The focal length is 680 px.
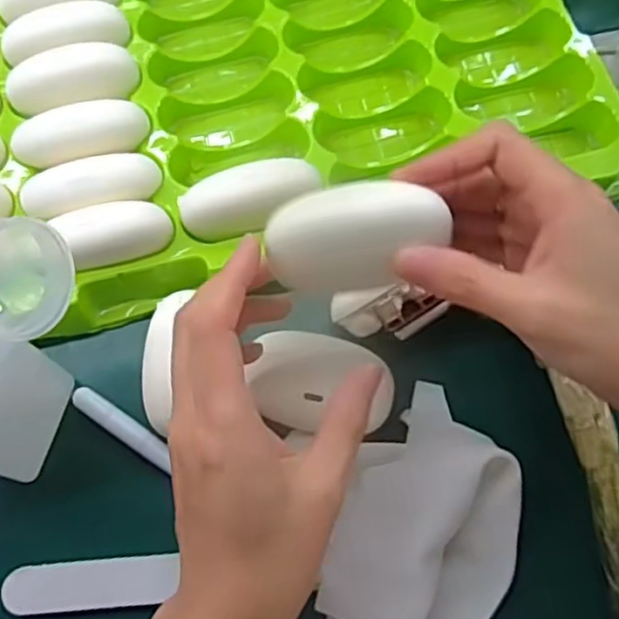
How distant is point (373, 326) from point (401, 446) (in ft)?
0.184

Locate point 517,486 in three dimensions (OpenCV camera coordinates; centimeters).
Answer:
(8.6, 7.4, 29.7)

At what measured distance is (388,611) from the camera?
0.286 metres

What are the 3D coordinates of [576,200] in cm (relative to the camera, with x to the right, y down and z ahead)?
(9.0, -3.7, 23.7)

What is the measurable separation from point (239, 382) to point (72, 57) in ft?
0.675

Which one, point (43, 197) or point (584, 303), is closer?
point (584, 303)

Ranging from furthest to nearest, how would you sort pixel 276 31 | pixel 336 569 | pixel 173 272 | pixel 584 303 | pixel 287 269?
pixel 276 31, pixel 173 272, pixel 336 569, pixel 287 269, pixel 584 303

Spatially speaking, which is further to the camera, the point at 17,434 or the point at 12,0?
the point at 12,0

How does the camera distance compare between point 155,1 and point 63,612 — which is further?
point 155,1

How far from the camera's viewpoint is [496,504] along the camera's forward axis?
0.974 ft

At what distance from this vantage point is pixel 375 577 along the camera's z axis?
28.7 cm

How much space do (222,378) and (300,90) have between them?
0.191 m

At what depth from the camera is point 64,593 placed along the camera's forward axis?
0.987 ft

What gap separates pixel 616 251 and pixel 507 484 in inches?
4.40

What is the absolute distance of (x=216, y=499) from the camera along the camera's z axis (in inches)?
8.93

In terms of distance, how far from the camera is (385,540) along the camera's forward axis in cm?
29.0

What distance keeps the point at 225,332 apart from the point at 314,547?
0.079 m

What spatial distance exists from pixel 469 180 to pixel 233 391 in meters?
0.125

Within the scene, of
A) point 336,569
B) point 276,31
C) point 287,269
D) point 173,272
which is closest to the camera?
point 287,269

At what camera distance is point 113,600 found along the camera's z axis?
0.311 meters

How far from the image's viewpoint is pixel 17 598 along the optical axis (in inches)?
11.42

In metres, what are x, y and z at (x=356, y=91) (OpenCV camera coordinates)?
(0.026, -0.123, 0.378)

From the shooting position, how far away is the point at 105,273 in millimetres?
308
